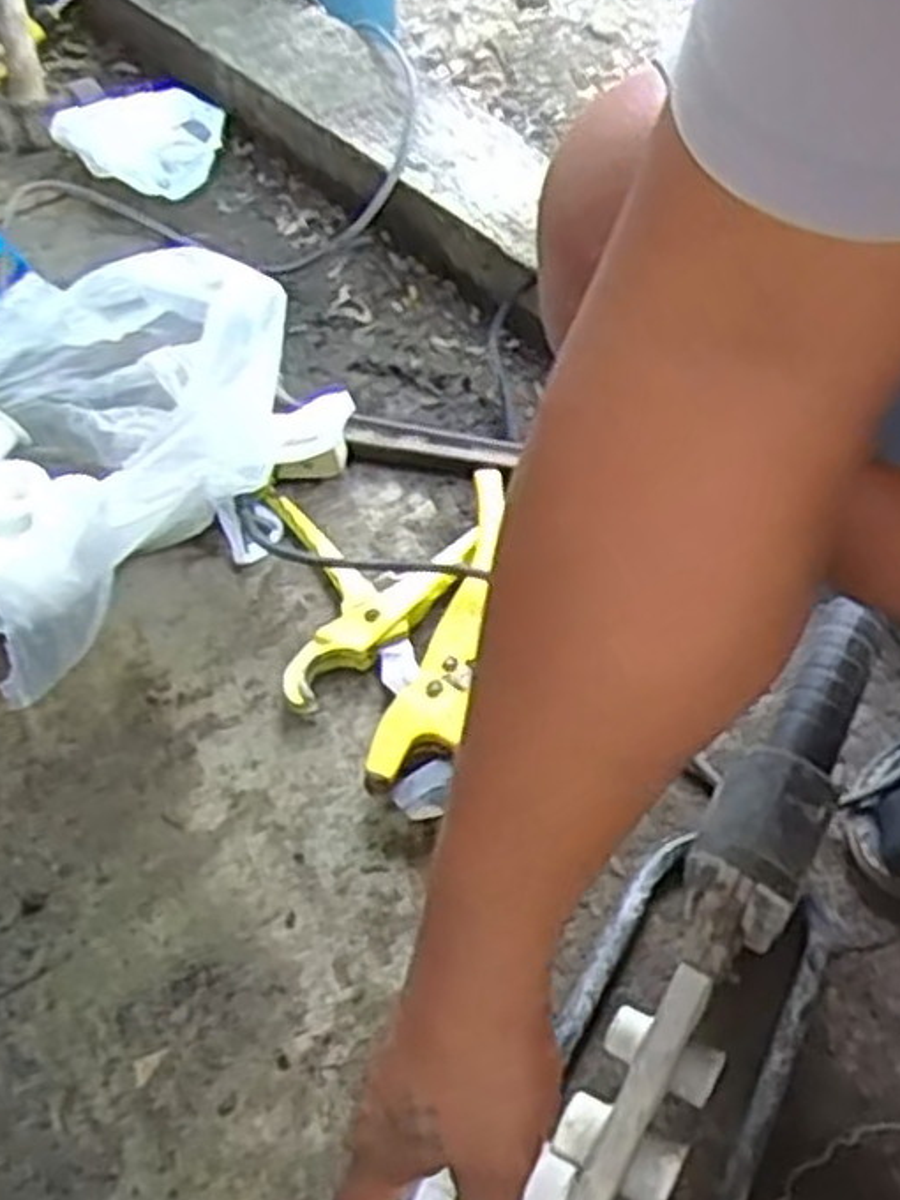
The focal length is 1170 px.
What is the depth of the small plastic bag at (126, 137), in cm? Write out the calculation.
Opposite edges: (47, 131), (224, 131)
Actual size across the line of sight ≈ 15.0 cm
Size in the image = 224 − 47 = 177 px
Depth = focal length × actual size ÷ size in the image = 1170 × 15.0 ÷ 177 = 99.2 cm
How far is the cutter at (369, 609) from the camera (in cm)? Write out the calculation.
Opposite edges: (494, 470), (371, 789)
Actual size across the line of sight ≈ 20.4 cm
Size in the image = √((494 − 371)² + (789 − 470)²) = 342 px
Depth = focal length × actual size ÷ size in the image = 1170 × 20.4 ÷ 342 = 69.8 cm
